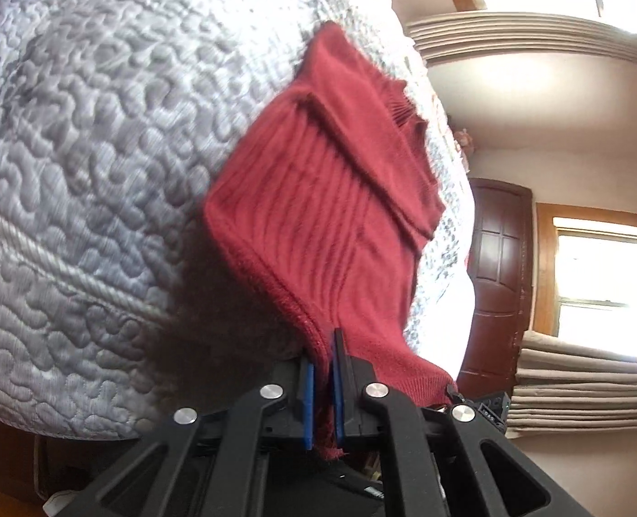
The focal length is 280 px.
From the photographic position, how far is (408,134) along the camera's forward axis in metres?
0.493

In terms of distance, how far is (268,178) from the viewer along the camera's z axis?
0.844 feet

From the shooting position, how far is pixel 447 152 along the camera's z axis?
0.630 metres

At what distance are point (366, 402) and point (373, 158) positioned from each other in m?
0.392

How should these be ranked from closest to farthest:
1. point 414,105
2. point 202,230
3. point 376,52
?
point 202,230 < point 376,52 < point 414,105

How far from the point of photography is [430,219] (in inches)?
22.29

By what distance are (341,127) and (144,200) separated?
10.26 inches

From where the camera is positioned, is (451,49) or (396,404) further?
(451,49)

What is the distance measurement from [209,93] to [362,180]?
0.264 m

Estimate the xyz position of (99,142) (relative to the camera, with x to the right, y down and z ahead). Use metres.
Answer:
(-0.139, -0.075, 0.126)

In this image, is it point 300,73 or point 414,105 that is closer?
point 300,73

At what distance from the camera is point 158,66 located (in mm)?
145

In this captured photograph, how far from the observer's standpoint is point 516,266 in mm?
1415

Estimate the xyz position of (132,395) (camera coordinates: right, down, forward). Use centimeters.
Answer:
(-15.4, 11.1, 17.2)

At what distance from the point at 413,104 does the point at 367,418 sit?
1.916 ft

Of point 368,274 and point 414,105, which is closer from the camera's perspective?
point 368,274

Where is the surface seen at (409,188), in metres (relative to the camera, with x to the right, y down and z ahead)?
(0.175, -0.135, 0.509)

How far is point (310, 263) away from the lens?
31.4 cm

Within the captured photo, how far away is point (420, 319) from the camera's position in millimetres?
634

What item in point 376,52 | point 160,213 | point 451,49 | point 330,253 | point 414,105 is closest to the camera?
point 160,213

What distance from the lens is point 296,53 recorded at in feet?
0.914

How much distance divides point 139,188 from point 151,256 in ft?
0.165

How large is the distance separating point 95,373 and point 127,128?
18.0cm
